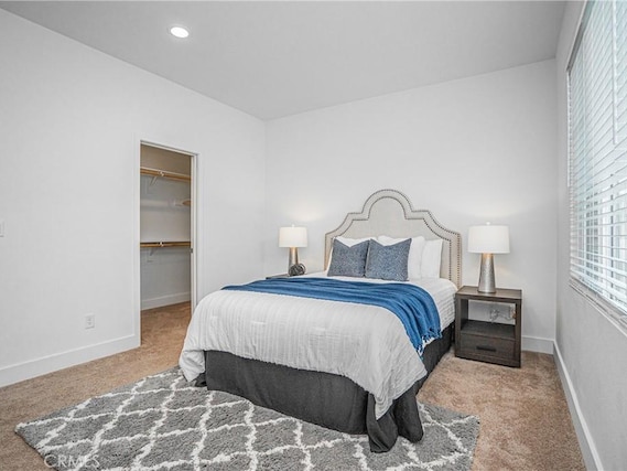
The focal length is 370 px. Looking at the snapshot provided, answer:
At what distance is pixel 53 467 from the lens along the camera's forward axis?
170 cm

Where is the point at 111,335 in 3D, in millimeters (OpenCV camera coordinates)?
(-1859, 924, 3381)

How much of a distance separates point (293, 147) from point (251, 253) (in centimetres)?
156

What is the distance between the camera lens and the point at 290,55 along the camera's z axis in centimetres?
338

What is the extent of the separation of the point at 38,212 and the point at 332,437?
2.72 m

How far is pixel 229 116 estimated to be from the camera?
15.4 ft

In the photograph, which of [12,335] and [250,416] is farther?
[12,335]

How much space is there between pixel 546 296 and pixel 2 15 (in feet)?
16.3

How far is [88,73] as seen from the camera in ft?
10.5

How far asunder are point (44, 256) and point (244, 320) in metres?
1.82

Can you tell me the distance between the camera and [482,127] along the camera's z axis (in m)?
3.76

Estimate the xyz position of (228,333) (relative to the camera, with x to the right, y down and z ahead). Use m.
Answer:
(-0.55, 0.63, 2.38)

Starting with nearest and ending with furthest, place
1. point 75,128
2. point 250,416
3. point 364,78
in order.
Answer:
point 250,416, point 75,128, point 364,78

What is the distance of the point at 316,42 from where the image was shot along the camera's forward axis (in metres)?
3.14

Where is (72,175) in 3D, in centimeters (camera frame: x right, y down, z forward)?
(-203, -50, 308)

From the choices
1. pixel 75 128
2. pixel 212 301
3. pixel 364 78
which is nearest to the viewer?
pixel 212 301

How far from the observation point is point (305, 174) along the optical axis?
4921 mm

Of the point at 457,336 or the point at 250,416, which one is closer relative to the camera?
the point at 250,416

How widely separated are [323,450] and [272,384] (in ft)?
1.74

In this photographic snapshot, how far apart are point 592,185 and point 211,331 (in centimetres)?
237

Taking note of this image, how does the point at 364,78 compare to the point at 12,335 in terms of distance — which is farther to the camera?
the point at 364,78

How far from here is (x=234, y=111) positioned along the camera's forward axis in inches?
188

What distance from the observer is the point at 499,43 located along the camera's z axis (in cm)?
315
